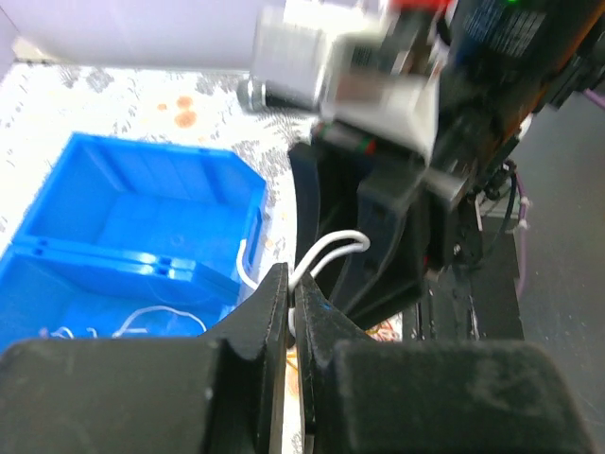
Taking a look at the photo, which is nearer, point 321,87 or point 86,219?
point 321,87

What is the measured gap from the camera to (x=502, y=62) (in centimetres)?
16.6

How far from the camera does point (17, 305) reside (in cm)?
38.3

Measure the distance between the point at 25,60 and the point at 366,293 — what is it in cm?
82.1

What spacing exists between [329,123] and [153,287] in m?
0.297

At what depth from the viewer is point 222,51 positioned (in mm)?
659

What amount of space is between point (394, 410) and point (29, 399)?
3.0 cm

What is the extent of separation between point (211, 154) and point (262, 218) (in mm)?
101

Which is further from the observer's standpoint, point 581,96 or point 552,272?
point 581,96

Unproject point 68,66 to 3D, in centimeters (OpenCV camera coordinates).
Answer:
(-41.7, -30.1, 67.4)

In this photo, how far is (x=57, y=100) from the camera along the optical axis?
634 millimetres

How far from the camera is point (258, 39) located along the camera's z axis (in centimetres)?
13.0

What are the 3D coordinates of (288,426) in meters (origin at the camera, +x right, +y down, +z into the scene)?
(-0.007, 0.208, 0.393)

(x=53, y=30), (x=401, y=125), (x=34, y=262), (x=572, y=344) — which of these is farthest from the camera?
(x=53, y=30)

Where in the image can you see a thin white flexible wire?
[327,238]

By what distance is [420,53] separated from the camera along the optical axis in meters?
0.121

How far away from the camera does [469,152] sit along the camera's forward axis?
179 mm

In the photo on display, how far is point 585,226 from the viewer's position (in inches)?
19.42
